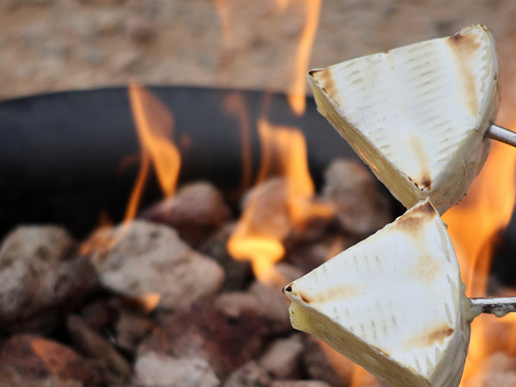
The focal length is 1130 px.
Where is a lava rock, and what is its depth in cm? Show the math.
Pixel: (156, 266)
Edge pixels: (94, 249), (221, 283)
Size in pixels = sqrt((221 - 94)^2 + (283 - 249)^2) = 131 px
Physical size ≈ 5.1 cm
Depth = focal length * physical size / size in pixels = 1130 * 5.1 / 131 = 44.0 cm
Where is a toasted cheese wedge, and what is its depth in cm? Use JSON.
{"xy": [394, 307], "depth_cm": 32.3}
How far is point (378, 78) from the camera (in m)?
0.354
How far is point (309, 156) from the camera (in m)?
0.465
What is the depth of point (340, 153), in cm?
46.3
